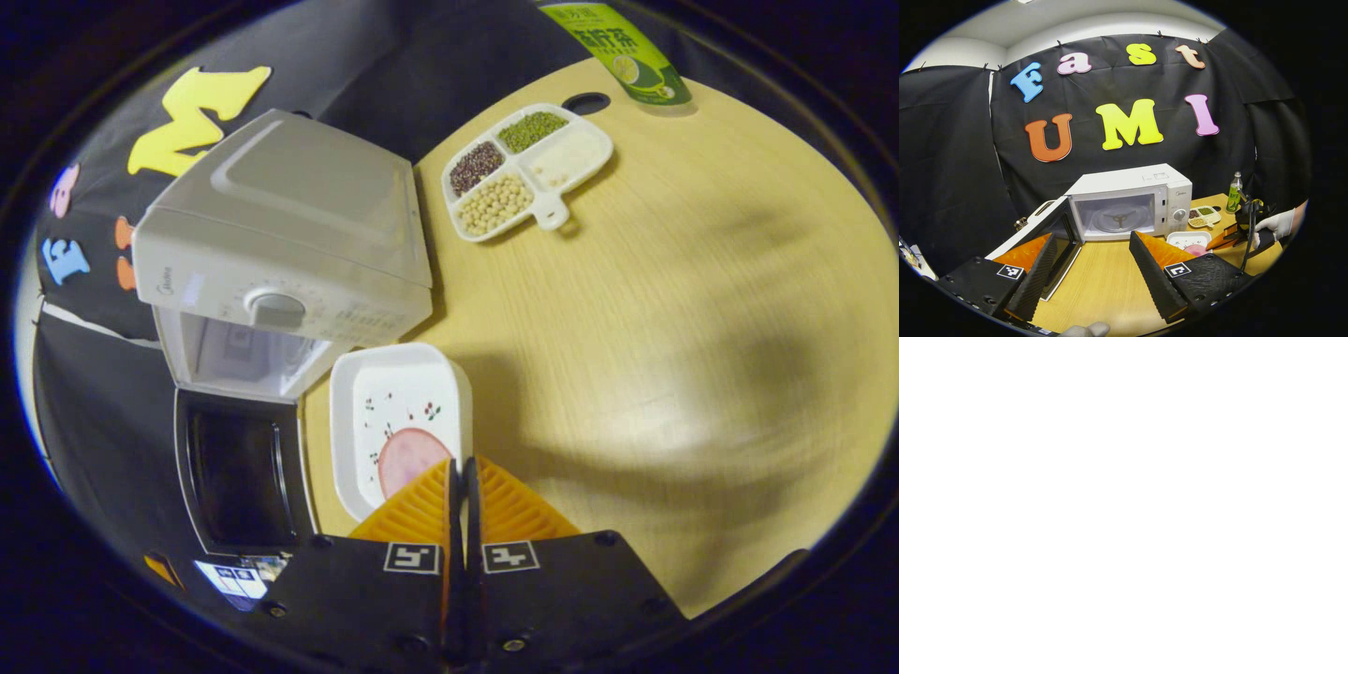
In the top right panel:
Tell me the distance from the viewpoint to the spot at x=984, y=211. It's about 563 mm away.
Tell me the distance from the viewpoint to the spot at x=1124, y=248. It's about 441 mm away.
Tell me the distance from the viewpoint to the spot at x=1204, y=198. It's about 703 mm away.
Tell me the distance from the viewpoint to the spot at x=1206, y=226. It's about 478 mm away.
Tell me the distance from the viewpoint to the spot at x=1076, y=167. It's about 758 mm away.
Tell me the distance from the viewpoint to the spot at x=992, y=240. It's about 566 mm away.
